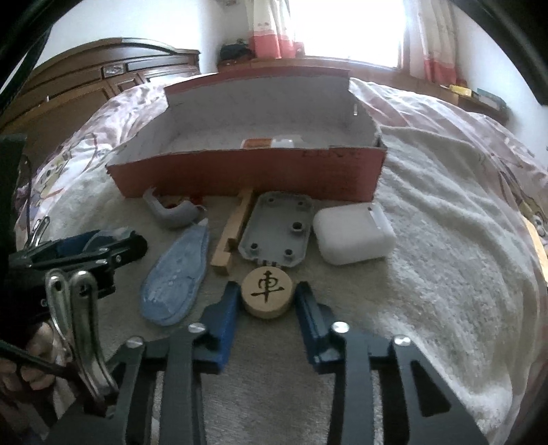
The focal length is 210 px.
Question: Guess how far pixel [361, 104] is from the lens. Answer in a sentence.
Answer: The camera depth at pixel [361, 104] is 18.7 centimeters.

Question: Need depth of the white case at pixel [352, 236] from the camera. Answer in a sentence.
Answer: The range from the camera to the white case at pixel [352, 236] is 12.0 centimeters.

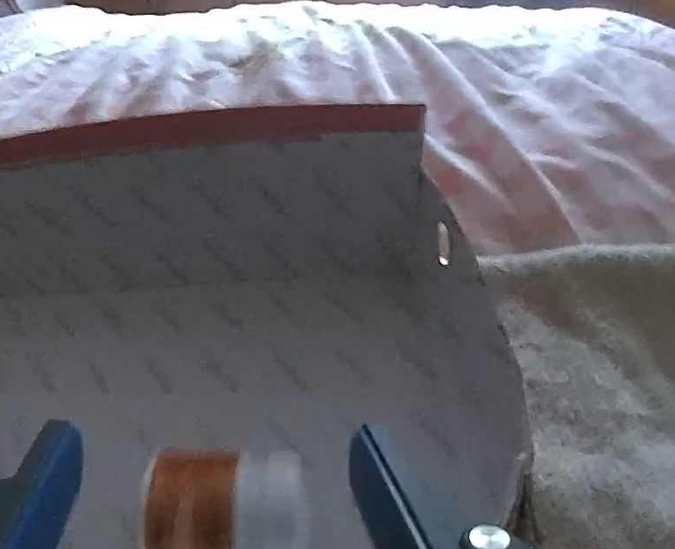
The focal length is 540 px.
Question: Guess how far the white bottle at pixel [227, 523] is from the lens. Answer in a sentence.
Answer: The camera depth at the white bottle at pixel [227, 523] is 11.5 centimeters.

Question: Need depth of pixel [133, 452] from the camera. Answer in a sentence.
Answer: The range from the camera to pixel [133, 452] is 17.8 centimeters.

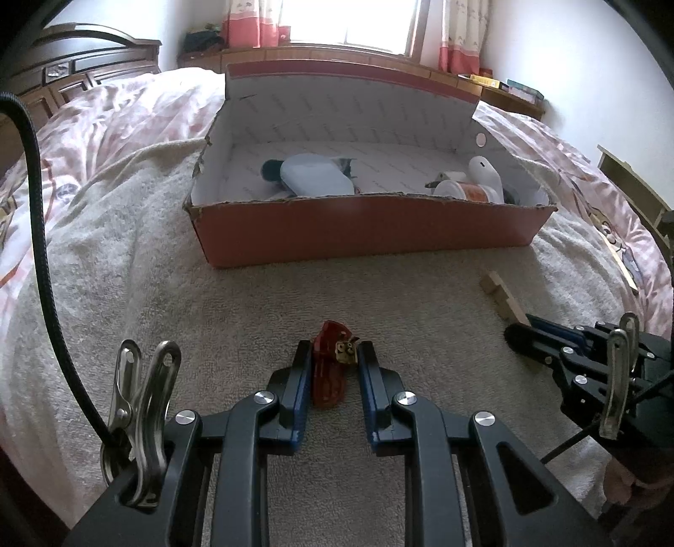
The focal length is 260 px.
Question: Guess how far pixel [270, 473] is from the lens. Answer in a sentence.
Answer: The camera depth at pixel [270, 473] is 8.8 centimeters.

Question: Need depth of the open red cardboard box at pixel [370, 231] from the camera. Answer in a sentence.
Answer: The range from the camera to the open red cardboard box at pixel [370, 231] is 14.1 centimeters.

